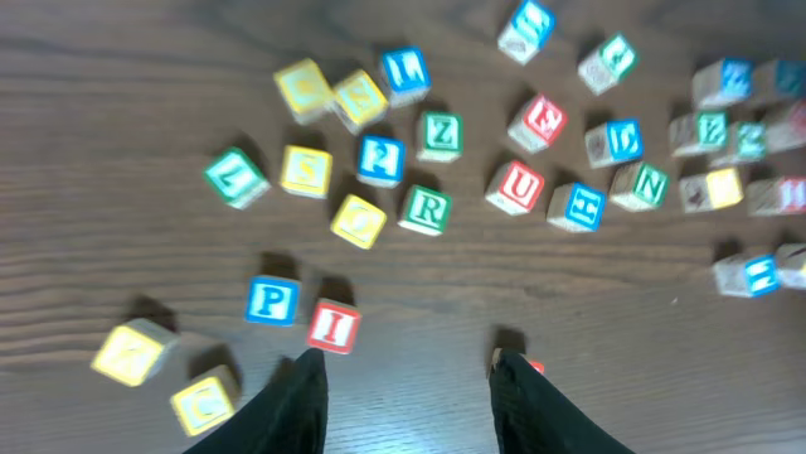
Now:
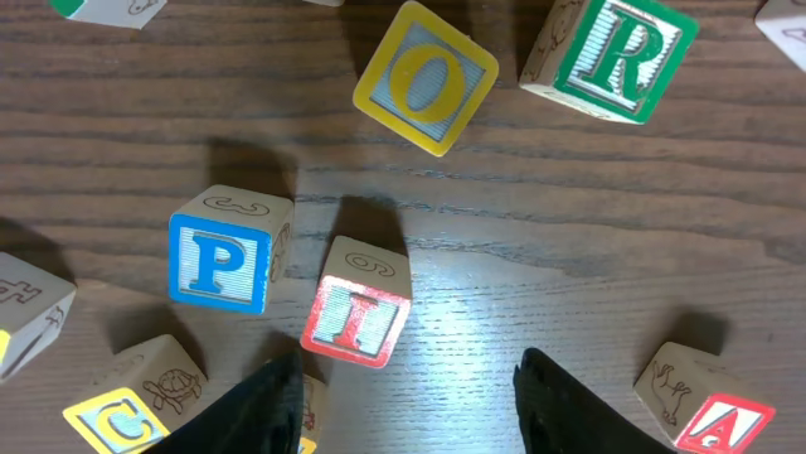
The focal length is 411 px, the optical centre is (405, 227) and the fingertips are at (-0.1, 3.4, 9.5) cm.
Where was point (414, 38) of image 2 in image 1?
[353, 206]
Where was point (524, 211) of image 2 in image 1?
[409, 280]
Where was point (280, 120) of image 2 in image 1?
[296, 244]
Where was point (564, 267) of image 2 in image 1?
[434, 309]
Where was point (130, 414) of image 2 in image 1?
[210, 397]
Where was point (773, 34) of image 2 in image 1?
[494, 201]
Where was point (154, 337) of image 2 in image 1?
[214, 367]
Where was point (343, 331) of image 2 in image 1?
[328, 333]
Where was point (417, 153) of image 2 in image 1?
[356, 254]
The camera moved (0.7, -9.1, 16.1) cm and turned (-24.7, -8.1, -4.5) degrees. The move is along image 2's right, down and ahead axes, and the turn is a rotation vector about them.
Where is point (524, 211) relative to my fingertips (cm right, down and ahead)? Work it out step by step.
In image 1: (409, 280)
Lens distortion: small
With the camera's turn undone = (409, 280) rotated by (24.7, 8.1, 4.5) degrees = (473, 101)
Disparity in y = 101 − 211 = -110 px
Pixels from centre = 101 − 227 = -126 px
Depth = (focal length × move down − pixels from centre × move ahead) ÷ disparity = (411 × (-9.1) − (-126) × 16.1) ÷ (-110) = (-3740.1 − (-2028.6)) ÷ (-110) = -1711.5 ÷ (-110) = 15.6 cm
Right of the camera = (x − centre x) × depth ÷ focal length = (524 − 405) × 15.6 ÷ 411 = 4.5 cm
Down from the camera = (y − centre y) × depth ÷ focal length = (211 − 227) × 15.6 ÷ 411 = -0.6 cm
Offset = (right, down, depth) − fingertips = (4.5, -0.6, 15.6) − (-0.1, 3.4, 9.5) = (4.6, -4.0, 6.1) cm
Is that point where the fingertips would close? no
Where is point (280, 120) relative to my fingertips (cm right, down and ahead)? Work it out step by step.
In image 1: (296, 244)
Lens distortion: small
With the camera's turn undone = (296, 244) rotated by (24.7, 8.1, 4.5) degrees = (357, 53)
Disparity in x = 357 − 280 = 77 px
Pixels from centre = 357 − 405 = -48 px
Depth = (focal length × move right − pixels from centre × move ahead) ÷ disparity = (411 × 0.7 − (-48) × 16.1) ÷ 77 = (287.7 − (-772.8)) ÷ 77 = 1060.5 ÷ 77 = 13.8 cm
Right of the camera = (x − centre x) × depth ÷ focal length = (280 − 405) × 13.8 ÷ 411 = -4.2 cm
Down from the camera = (y − centre y) × depth ÷ focal length = (120 − 227) × 13.8 ÷ 411 = -3.6 cm
Offset = (right, down, depth) − fingertips = (-4.2, -3.6, 13.8) − (-0.1, 3.4, 9.5) = (-4.1, -7.0, 4.3) cm
Is that point where the fingertips would close? no
